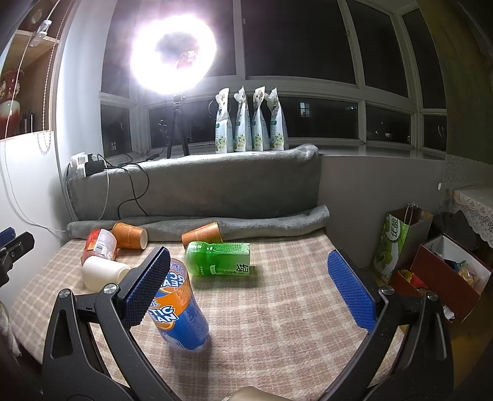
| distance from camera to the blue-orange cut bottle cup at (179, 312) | 15.8 centimetres |
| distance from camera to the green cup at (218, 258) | 32.0 centimetres |
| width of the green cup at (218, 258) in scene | 6.1 centimetres |
